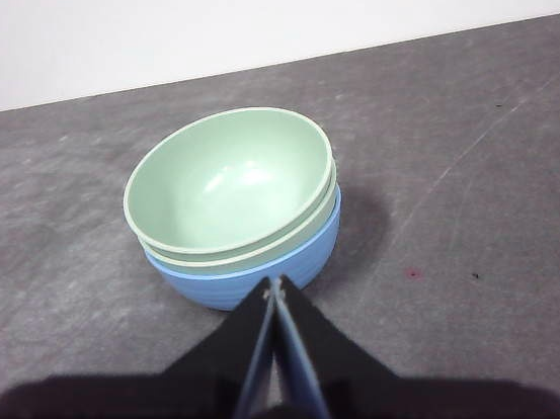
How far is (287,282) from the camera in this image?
0.125 m

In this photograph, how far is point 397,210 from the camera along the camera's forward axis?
361mm

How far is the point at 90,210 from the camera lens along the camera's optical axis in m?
0.477

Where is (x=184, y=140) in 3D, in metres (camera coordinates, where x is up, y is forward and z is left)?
(0.049, 0.323, 0.068)

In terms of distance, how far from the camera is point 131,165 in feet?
1.810

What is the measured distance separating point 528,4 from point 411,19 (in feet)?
0.496

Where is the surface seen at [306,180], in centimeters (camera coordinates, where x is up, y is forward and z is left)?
(2.1, 32.4, -1.9)

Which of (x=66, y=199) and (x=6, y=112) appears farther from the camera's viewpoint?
(x=6, y=112)

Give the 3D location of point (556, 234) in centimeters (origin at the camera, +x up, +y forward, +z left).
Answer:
(-1.6, 30.1, -18.0)

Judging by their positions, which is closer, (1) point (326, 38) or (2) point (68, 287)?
(2) point (68, 287)

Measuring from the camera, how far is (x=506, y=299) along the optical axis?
0.269 metres

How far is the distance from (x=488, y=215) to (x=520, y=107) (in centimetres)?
17.6

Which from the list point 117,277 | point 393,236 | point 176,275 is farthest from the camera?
point 117,277

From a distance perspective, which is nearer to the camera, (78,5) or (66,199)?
(66,199)

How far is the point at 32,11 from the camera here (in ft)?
2.473

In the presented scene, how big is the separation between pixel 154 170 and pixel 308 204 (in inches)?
4.67

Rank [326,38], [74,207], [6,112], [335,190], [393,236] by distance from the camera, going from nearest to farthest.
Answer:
[335,190]
[393,236]
[74,207]
[326,38]
[6,112]

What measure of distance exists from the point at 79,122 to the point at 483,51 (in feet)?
1.987

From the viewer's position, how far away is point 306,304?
4.36 inches

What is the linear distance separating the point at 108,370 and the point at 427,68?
508 mm

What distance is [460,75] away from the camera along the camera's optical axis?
54.6 cm

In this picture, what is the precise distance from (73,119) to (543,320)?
2.401ft

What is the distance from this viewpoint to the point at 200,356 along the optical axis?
86mm
